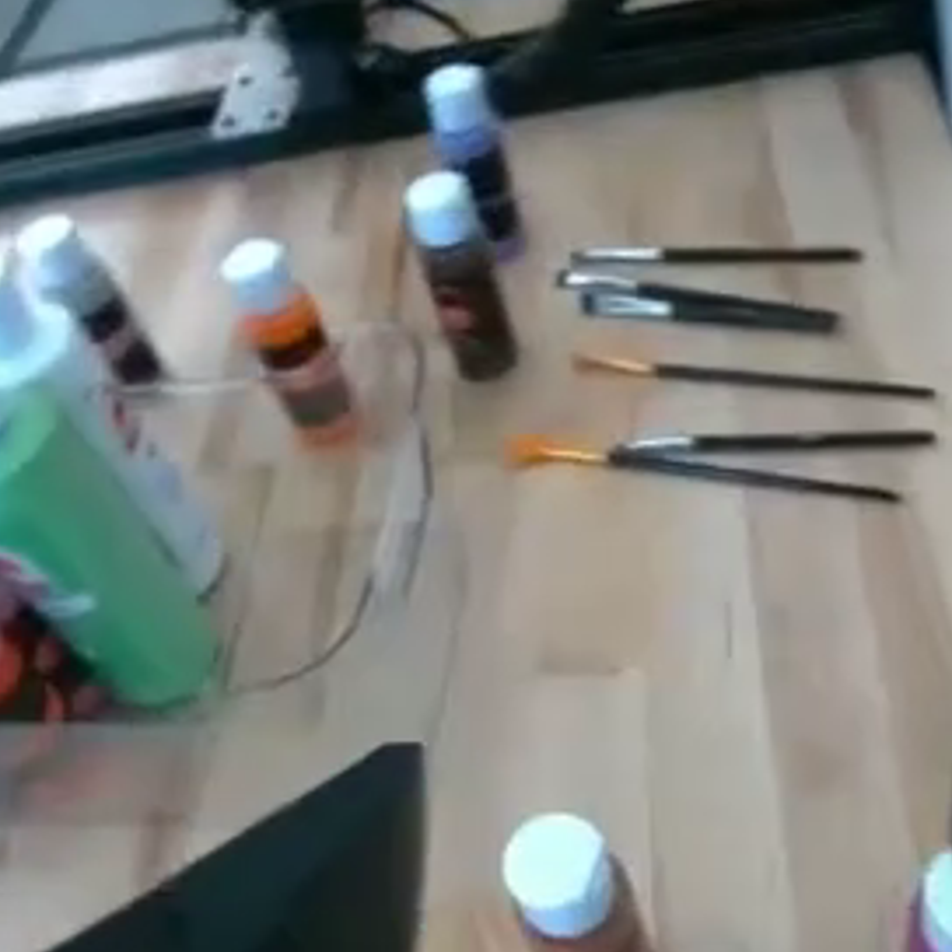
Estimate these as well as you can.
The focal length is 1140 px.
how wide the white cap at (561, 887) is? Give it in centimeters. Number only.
3
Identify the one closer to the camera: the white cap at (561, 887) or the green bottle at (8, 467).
white cap
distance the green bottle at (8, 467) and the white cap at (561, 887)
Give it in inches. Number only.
9
